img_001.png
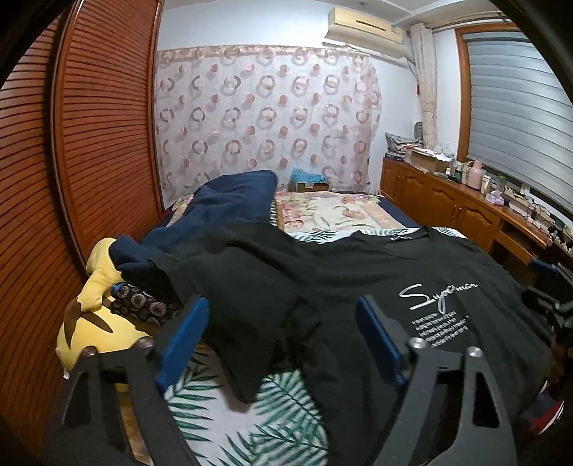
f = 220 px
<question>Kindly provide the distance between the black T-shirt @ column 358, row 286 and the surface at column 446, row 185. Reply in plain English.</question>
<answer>The segment joining the black T-shirt @ column 358, row 286 and the surface at column 446, row 185 has a length of 64.5in.</answer>
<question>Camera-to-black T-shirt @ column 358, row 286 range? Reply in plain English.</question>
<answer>Measured from the camera, the black T-shirt @ column 358, row 286 is 11.8in away.</answer>
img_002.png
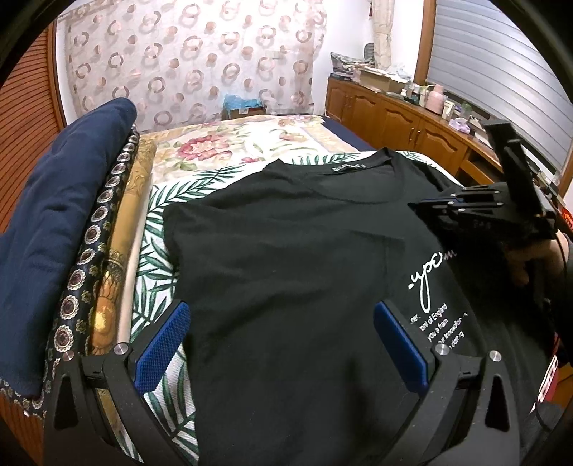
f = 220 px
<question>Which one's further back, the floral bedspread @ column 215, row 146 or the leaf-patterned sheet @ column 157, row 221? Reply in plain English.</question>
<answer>Measured from the camera, the farther of the floral bedspread @ column 215, row 146 and the leaf-patterned sheet @ column 157, row 221 is the floral bedspread.</answer>
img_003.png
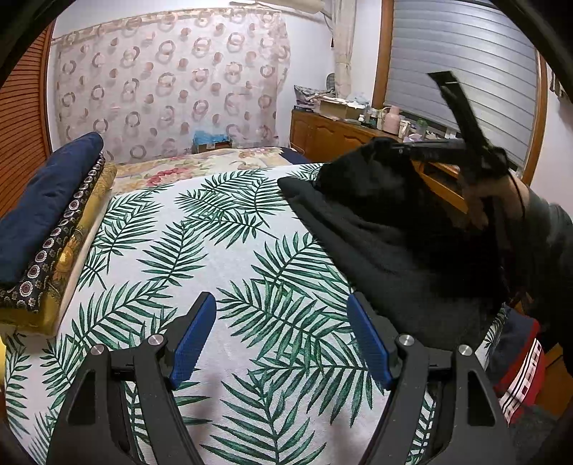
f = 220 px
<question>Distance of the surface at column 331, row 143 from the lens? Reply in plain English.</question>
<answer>The camera depth at the surface at column 331, row 143 is 68.3in.</answer>
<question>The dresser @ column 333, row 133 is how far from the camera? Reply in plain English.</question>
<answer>The dresser @ column 333, row 133 lies at roughly 66.2in from the camera.</answer>
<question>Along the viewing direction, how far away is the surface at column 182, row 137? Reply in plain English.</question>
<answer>The surface at column 182, row 137 has a depth from the camera of 67.5in.</answer>
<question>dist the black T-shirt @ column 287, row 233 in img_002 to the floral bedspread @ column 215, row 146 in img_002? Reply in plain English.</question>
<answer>From the black T-shirt @ column 287, row 233 in img_002 to the floral bedspread @ column 215, row 146 in img_002 it is 35.4in.</answer>
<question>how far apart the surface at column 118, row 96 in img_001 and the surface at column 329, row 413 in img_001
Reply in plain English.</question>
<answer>The distance separating the surface at column 118, row 96 in img_001 and the surface at column 329, row 413 in img_001 is roughly 43.2in.</answer>
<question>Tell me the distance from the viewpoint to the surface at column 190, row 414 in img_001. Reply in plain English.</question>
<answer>The photo places the surface at column 190, row 414 in img_001 at a depth of 5.7in.</answer>
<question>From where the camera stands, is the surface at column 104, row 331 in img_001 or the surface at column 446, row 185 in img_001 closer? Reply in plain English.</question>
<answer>When the surface at column 104, row 331 in img_001 and the surface at column 446, row 185 in img_001 are compared by distance to the camera, the closer is the surface at column 104, row 331 in img_001.</answer>
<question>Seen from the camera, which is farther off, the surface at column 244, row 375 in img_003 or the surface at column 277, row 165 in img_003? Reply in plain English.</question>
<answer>Depth comparison of the surface at column 244, row 375 in img_003 and the surface at column 277, row 165 in img_003: the farther is the surface at column 277, row 165 in img_003.</answer>
